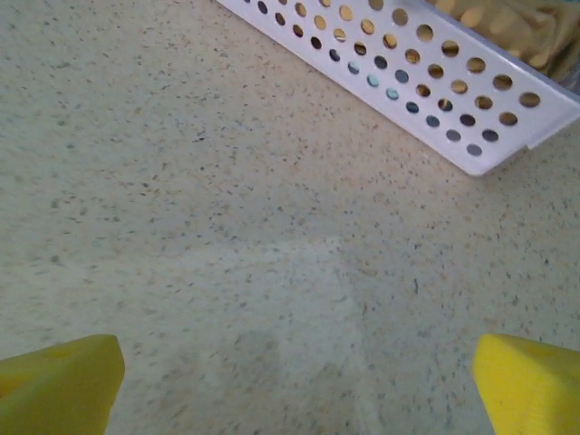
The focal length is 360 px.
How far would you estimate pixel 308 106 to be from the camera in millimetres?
233

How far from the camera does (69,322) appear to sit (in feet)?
0.56

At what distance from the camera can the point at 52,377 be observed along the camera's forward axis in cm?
6.9

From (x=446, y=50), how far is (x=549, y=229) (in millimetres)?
132

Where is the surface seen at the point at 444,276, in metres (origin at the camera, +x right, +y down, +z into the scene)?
(0.087, 0.031, 0.200)

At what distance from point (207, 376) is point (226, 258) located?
58 millimetres

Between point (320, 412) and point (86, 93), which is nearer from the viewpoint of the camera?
point (320, 412)

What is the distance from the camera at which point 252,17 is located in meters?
0.24

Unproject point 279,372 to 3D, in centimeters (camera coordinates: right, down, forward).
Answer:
(-0.6, 7.4, 17.2)

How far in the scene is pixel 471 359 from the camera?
0.18 meters

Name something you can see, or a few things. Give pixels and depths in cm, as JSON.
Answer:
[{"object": "tan cloth", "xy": [507, 18], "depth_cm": 18.9}]

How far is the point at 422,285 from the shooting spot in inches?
7.74

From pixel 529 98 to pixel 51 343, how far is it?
252 mm

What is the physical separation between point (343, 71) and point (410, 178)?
8.1 centimetres

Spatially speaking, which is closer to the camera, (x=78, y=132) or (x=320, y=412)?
(x=320, y=412)

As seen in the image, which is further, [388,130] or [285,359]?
[388,130]

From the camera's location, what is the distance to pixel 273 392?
0.553 feet

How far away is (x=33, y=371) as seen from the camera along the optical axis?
0.07 metres
